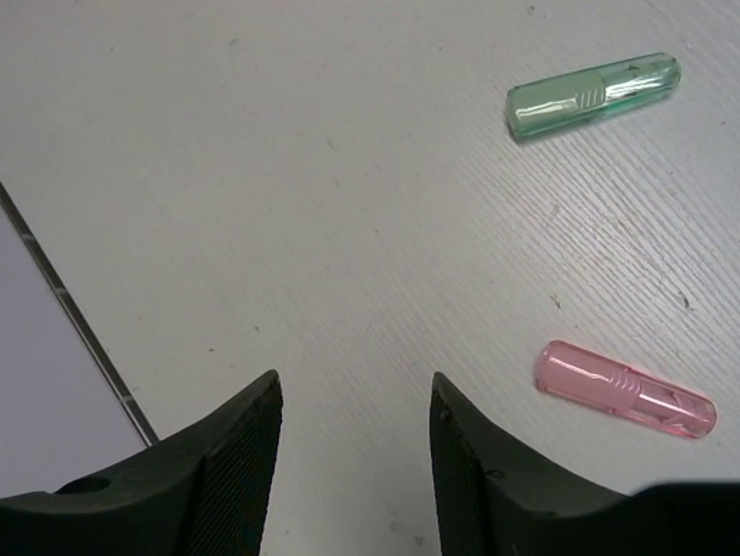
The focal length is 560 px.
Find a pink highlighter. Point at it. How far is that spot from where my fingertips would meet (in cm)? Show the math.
Where the fingertips would meet: pixel (354, 385), depth ≈ 14.9 cm
Pink highlighter: pixel (576, 374), depth ≈ 28.1 cm
Forward = object depth - fingertip depth = 28.1 - 14.9 = 13.2 cm
Right of the fingertips ≈ 10.6 cm
Down from the fingertips ≈ 1.0 cm
Distance = √(forward² + right² + down²) = √(13.2² + 10.6² + 1.0²) = 17.0 cm
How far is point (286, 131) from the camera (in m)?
0.349
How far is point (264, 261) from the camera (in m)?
0.349
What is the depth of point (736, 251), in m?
0.271
